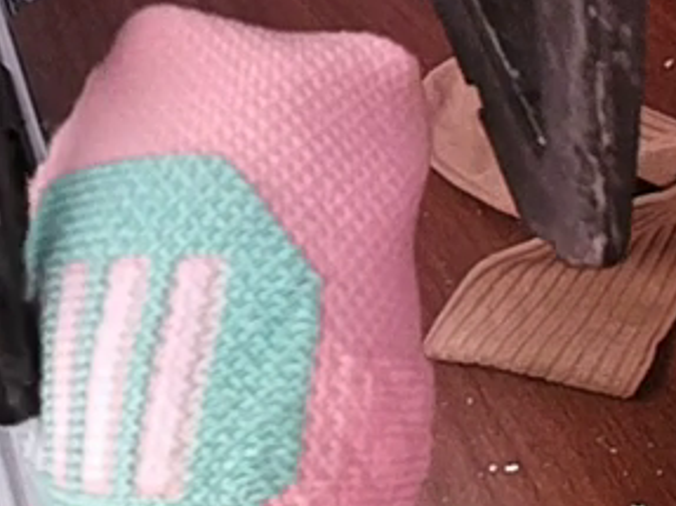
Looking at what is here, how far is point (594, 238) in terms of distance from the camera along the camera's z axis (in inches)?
3.92

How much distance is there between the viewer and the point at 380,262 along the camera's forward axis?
0.08m

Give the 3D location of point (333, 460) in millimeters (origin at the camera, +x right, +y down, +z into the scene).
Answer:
(0, 19, 72)

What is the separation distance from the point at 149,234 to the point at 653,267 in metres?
0.27

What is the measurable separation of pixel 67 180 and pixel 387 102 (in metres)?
0.04

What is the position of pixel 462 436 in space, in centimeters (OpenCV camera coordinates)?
(4.9, 7.1, 30.2)

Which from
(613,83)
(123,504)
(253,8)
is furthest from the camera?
(253,8)

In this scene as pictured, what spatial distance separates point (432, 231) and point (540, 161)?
241mm

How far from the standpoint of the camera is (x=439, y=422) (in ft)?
1.01

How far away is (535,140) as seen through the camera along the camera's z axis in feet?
0.35

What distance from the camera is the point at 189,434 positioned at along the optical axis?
2.73 inches

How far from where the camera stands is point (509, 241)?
0.33 meters

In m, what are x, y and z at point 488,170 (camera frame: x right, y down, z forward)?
(0.066, -0.035, 0.344)

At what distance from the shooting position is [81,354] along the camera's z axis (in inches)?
2.86

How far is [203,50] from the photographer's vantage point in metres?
0.08

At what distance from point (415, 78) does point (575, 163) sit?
0.02m

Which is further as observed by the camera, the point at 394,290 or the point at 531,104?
the point at 531,104

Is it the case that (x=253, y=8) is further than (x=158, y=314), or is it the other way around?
(x=253, y=8)

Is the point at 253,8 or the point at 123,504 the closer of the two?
the point at 123,504

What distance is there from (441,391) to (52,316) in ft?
0.83

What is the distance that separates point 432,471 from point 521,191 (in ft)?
0.68

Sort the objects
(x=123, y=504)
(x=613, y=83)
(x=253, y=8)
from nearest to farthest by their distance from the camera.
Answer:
(x=123, y=504) → (x=613, y=83) → (x=253, y=8)

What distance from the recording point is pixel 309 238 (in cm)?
7.6
